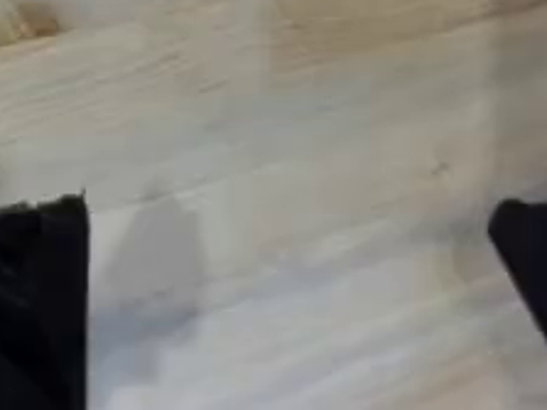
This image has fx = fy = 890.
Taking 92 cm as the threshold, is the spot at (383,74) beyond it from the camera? nope
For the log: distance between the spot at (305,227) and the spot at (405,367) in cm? ~9.8 cm
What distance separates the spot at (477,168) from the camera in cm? ~54.7 cm
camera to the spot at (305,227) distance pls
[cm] ~49.2 cm
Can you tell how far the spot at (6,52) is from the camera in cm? ~41.5 cm
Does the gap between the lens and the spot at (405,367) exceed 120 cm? nope
